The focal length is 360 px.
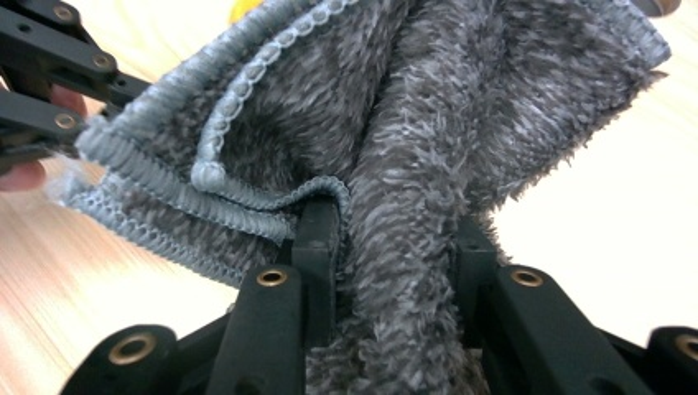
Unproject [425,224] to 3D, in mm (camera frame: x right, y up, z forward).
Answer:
(17, -6, 77)

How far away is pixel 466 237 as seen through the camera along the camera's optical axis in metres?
0.078

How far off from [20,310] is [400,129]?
245mm

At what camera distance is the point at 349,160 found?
0.091 metres

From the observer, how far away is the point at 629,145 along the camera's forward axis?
0.229 meters

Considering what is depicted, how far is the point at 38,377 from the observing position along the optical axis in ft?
0.624

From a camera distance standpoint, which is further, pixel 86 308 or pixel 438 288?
pixel 86 308

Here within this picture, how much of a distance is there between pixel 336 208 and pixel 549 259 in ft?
0.557

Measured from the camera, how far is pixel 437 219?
0.256 ft

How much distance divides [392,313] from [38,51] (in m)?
0.159

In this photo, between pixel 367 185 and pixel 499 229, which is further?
pixel 499 229

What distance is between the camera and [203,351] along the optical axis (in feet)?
0.206

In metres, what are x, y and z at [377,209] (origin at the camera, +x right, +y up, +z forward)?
(0.007, -0.003, 0.081)

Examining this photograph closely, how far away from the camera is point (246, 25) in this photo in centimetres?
7.0

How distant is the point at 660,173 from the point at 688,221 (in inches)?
1.25

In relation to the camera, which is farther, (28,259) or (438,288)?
(28,259)

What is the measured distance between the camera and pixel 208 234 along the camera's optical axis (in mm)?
81
